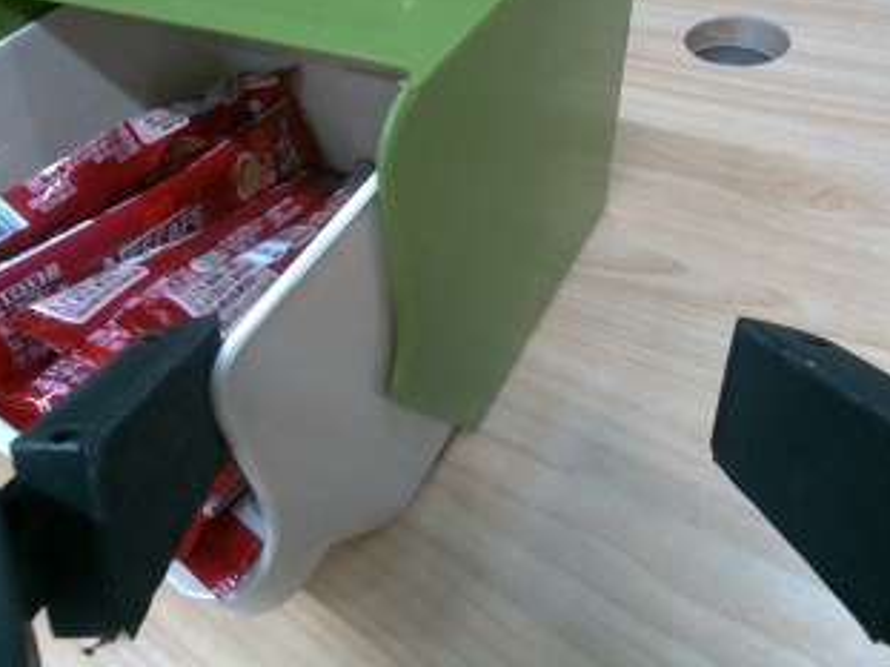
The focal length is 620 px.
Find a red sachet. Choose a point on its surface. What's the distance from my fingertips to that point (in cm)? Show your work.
Where the fingertips would meet: at (457, 359), depth: about 11.2 cm
Red sachet: at (130, 158), depth: about 18.4 cm
Forward = object depth - fingertip depth = 18.4 - 11.2 = 7.2 cm
Right of the fingertips: about -9.1 cm
Down from the fingertips: about -5.5 cm
Distance = sqrt(forward^2 + right^2 + down^2) = sqrt(7.2^2 + (-9.1)^2 + (-5.5)^2) = 12.8 cm
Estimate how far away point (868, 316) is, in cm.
21.1
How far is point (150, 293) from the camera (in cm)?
16.7
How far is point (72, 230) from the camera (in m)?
0.169
